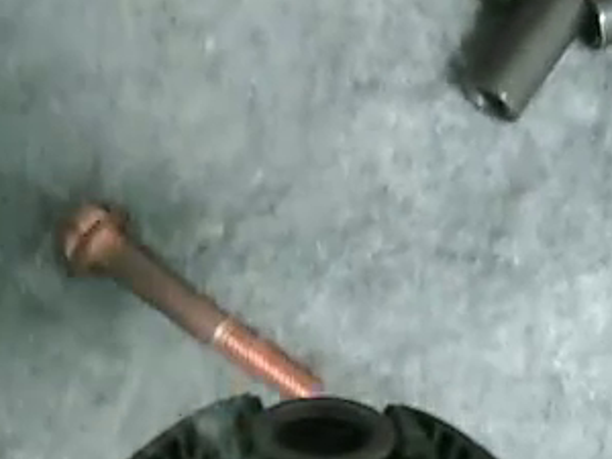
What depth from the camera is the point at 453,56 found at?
241 millimetres

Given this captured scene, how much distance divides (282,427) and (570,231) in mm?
137

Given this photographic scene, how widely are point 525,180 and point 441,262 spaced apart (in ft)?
0.100

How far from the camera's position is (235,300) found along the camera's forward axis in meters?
0.230

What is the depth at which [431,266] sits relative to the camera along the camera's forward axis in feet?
0.754

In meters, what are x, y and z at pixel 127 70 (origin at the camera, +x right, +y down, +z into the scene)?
(-0.046, -0.041, 0.244)

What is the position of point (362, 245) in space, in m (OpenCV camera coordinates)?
(0.014, 0.004, 0.232)

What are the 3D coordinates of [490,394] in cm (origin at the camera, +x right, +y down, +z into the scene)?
(4.5, 4.1, 22.3)

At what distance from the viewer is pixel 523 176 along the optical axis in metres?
0.234

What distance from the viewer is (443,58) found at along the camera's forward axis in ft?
0.791

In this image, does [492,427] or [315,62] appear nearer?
[492,427]

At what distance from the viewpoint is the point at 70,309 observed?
232 mm

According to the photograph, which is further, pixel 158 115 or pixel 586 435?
pixel 158 115

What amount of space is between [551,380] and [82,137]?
13.3cm

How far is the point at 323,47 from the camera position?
0.798ft

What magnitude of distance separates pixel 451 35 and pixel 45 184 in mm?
112

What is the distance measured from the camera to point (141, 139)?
0.787 feet

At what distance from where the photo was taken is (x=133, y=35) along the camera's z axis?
9.68 inches

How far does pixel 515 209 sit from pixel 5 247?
0.129 meters

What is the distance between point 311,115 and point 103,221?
0.193 ft
